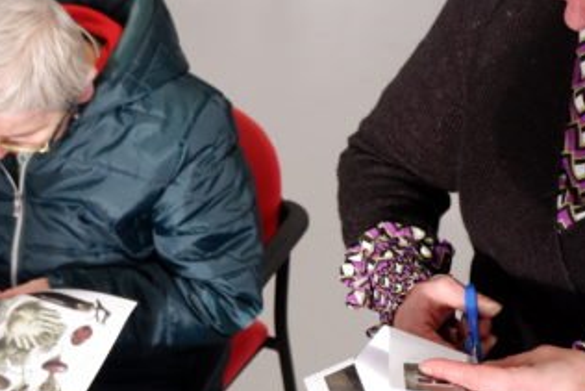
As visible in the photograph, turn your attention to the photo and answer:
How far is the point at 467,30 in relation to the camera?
1481 mm

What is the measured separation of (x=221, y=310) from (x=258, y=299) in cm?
7

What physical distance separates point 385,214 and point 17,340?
21.6 inches

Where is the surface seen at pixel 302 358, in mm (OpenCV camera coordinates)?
(24, 390, 2936)

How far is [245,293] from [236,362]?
241 mm

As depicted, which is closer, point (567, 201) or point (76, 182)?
point (567, 201)

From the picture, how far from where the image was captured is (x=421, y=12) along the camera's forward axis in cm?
424

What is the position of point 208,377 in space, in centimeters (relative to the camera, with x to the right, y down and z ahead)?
(-14, 31, 206)

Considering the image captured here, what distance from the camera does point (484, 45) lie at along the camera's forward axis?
4.79 feet

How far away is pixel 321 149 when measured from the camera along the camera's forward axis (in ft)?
11.8

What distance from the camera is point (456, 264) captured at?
3205mm

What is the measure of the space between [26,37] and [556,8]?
83cm

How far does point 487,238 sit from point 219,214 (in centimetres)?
58

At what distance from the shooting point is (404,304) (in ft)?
4.91

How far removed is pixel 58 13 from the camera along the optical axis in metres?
1.89

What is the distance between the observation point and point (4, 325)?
1.73 meters

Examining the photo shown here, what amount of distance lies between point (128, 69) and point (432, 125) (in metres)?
0.57

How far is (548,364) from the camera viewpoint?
4.15 ft

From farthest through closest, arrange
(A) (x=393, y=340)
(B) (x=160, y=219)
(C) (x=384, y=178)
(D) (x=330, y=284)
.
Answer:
(D) (x=330, y=284) → (B) (x=160, y=219) → (C) (x=384, y=178) → (A) (x=393, y=340)

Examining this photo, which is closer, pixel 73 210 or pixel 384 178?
pixel 384 178

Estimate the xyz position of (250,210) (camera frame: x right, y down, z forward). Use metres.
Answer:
(-0.07, 0.02, 1.98)

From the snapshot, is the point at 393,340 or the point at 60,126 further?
the point at 60,126

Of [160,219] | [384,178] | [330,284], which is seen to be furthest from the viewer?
[330,284]
